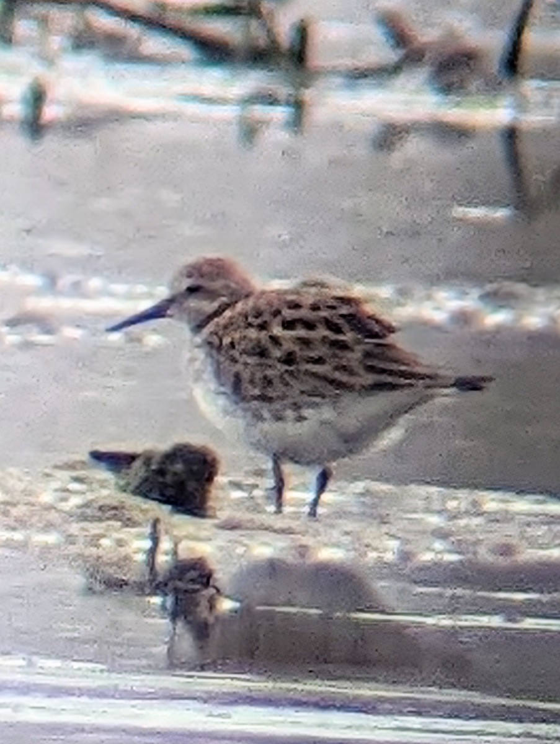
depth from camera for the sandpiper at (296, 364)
88.9 centimetres

